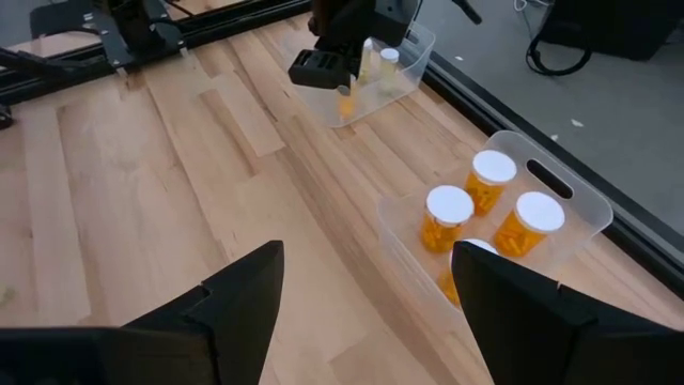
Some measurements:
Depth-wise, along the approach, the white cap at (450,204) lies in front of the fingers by 21.6 centimeters.
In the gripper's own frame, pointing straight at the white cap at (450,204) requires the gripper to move down.
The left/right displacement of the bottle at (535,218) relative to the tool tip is 17.7 centimeters to the right.
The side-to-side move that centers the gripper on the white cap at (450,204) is 9.6 centimeters to the right.
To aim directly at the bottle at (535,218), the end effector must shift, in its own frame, down.
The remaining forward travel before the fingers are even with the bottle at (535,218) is 20.8 centimeters.
